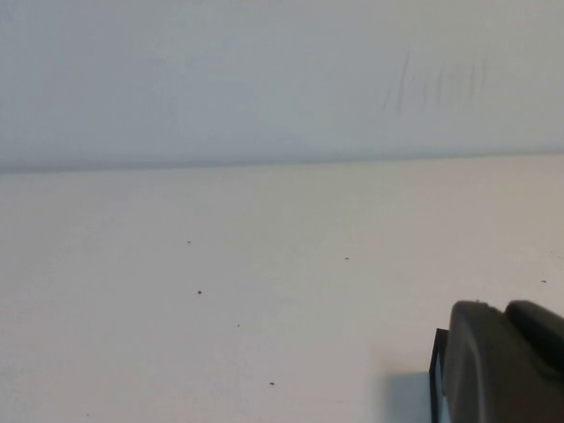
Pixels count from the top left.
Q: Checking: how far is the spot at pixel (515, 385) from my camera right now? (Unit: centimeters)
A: The depth is 8.2 cm.
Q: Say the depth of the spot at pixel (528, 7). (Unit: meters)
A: 0.627 m or so.
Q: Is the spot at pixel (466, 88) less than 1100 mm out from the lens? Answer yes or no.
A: Yes.
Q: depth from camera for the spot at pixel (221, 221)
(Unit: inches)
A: 24.3 in or so.
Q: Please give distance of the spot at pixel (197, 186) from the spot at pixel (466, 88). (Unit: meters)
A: It comes to 0.339 m.
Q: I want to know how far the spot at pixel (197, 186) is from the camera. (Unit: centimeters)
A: Approximately 69.7 cm.
